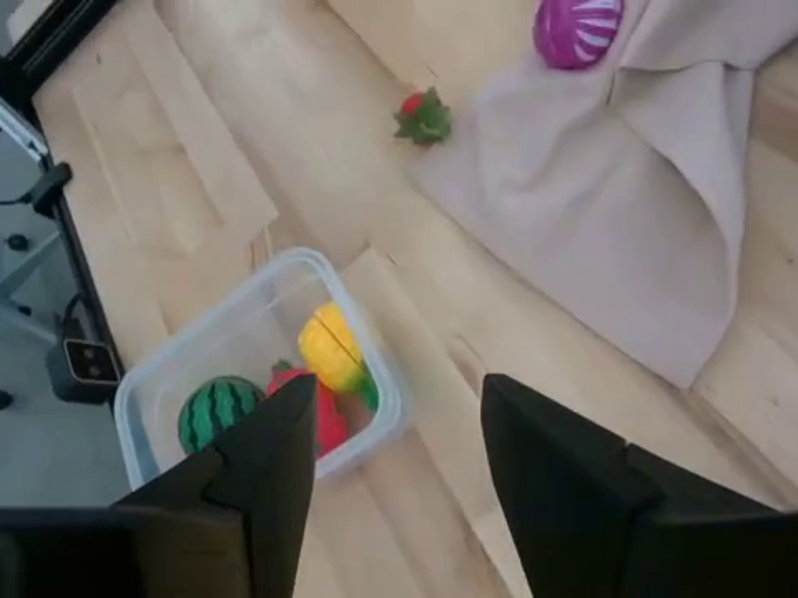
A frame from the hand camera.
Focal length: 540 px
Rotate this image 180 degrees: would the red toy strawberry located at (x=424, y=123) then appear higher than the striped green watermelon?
No

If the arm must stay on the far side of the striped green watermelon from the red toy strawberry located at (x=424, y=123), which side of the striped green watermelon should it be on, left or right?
Left

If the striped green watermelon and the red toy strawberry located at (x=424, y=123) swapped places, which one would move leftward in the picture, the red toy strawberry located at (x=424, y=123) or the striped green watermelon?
The red toy strawberry

